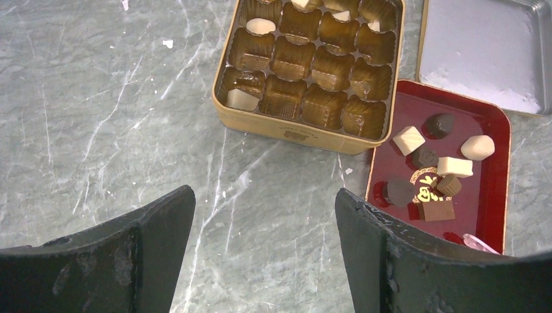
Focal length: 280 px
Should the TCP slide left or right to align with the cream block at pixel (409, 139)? Right
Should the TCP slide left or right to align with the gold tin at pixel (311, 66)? Right
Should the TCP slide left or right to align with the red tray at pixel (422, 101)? Right
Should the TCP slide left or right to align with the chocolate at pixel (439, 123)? Right
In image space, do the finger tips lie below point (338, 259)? No
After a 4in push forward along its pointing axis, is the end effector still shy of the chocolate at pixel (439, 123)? Yes
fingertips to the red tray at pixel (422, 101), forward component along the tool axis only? Approx. 0.201m
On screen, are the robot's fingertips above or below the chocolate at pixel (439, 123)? Below
